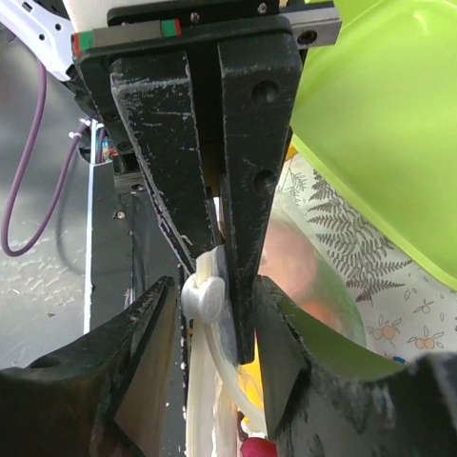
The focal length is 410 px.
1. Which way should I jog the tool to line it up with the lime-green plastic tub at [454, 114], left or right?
The answer is right.
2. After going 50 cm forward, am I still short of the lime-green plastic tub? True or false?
False.
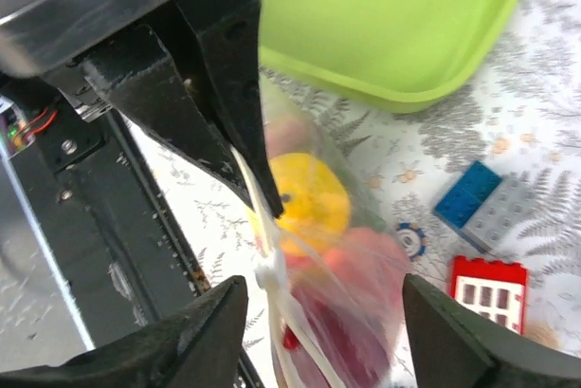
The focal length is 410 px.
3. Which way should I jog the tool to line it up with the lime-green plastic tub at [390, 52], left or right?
The answer is right.
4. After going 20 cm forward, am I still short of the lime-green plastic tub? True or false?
True.
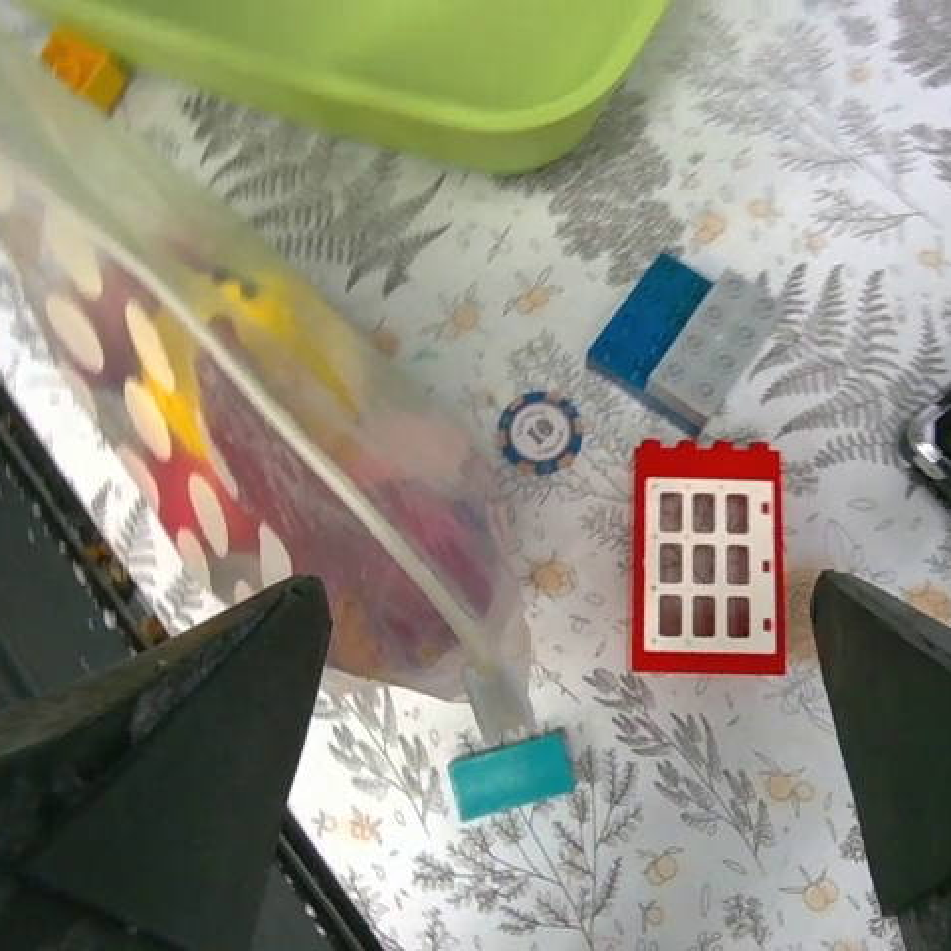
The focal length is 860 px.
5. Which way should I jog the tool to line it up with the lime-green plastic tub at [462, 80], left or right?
The answer is left.
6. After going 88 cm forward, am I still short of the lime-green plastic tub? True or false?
False.
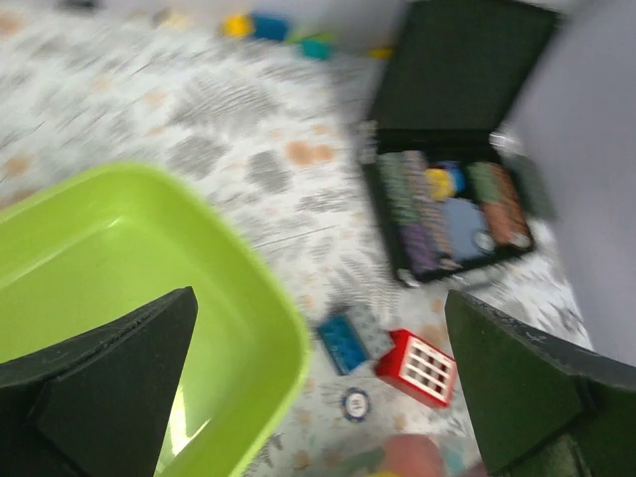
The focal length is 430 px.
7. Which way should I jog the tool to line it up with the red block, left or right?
The answer is right.
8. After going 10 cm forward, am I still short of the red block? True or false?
True.
